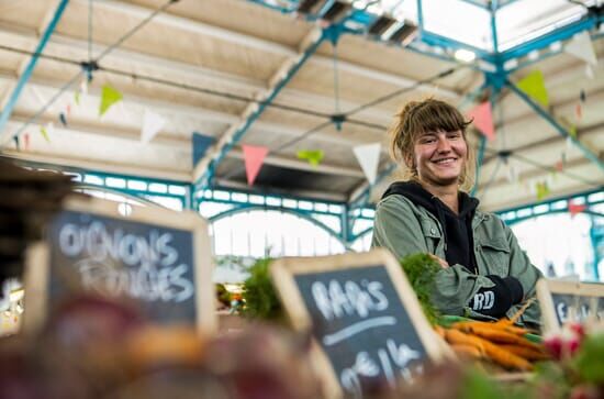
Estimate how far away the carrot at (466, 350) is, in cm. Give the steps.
Endpoints: (452, 345), (484, 355)
Physical size ≈ 4.7 cm
Size in pixels = √((484 − 452)² + (355 − 345)²) = 34 px
Focal length ≈ 680 px
Distance = focal length × physical size ÷ size in pixels = 680 × 4.7 ÷ 34 = 94.0 cm
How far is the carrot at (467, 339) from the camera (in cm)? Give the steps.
Endpoints: (445, 335), (483, 349)
Physical size ≈ 5.8 cm
Size in pixels = √((483 − 445)² + (349 − 335)²) = 40 px
Distance = focal length × physical size ÷ size in pixels = 680 × 5.8 ÷ 40 = 98.6 cm
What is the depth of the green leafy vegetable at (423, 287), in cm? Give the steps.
Endpoints: (406, 256), (440, 325)
Physical size ≈ 12.8 cm
Size in pixels = √((440 − 406)² + (325 − 256)²) = 77 px
Distance = focal length × physical size ÷ size in pixels = 680 × 12.8 ÷ 77 = 113.0 cm
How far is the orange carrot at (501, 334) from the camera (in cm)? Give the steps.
Endpoints: (452, 327), (536, 342)
Physical size ≈ 13.0 cm
Size in pixels = √((536 − 452)² + (342 − 327)²) = 85 px
Distance = focal length × physical size ÷ size in pixels = 680 × 13.0 ÷ 85 = 104.0 cm
